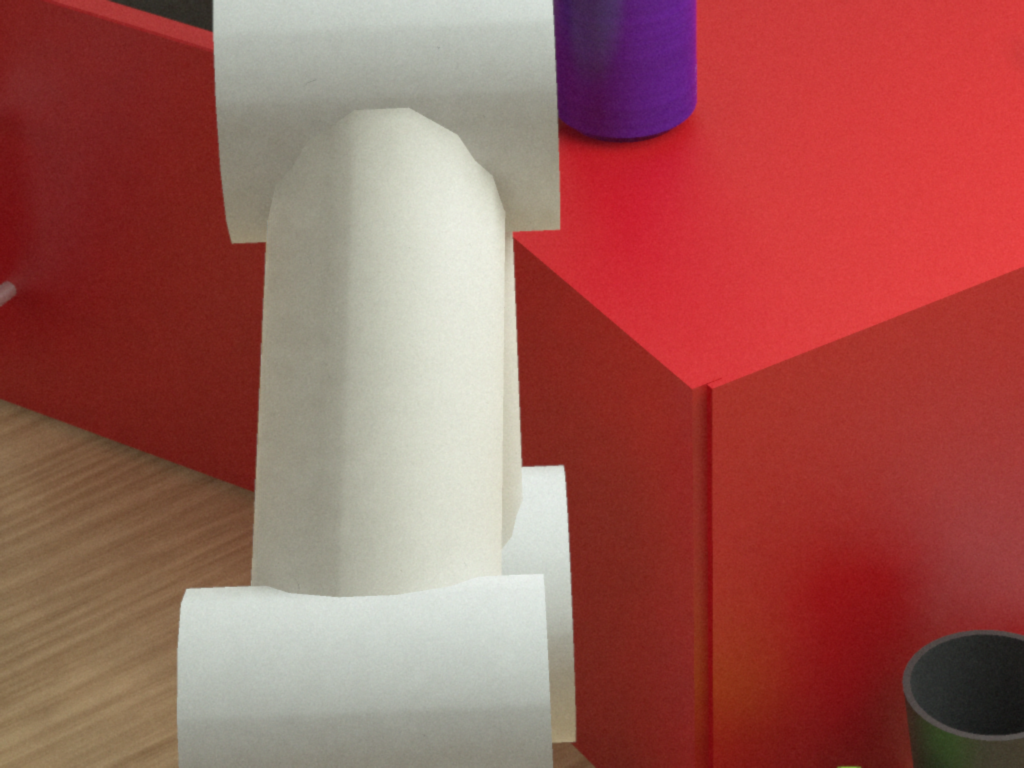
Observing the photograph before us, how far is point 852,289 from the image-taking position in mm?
1493

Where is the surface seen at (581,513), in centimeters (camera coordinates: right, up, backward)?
(2.8, -5.3, -156.1)

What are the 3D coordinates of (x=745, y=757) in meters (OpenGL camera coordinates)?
(0.095, -0.152, -1.556)

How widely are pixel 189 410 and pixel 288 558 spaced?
1.925 ft

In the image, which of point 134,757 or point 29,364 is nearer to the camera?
point 134,757

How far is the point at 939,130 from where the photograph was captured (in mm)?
1588

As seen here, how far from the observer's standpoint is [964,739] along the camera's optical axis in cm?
151.2

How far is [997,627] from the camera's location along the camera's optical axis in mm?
1604

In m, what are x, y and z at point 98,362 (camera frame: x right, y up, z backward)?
(-0.196, 0.010, -1.813)

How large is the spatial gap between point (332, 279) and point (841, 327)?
0.286 m

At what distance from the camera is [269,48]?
50.40 inches

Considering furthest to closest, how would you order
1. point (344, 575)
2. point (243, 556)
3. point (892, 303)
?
point (243, 556), point (892, 303), point (344, 575)

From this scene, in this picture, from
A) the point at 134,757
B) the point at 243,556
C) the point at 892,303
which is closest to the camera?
the point at 892,303

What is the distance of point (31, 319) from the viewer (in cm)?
182.4

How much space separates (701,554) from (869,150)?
0.655 feet

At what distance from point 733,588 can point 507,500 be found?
0.433 feet

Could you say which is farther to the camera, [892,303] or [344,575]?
[892,303]

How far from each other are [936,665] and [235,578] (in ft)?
1.163

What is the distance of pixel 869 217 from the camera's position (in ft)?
5.035

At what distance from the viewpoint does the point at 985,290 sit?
1.497 meters

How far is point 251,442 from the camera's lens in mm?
1781

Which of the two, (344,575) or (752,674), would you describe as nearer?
(344,575)

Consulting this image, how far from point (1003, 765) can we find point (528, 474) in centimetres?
23.2
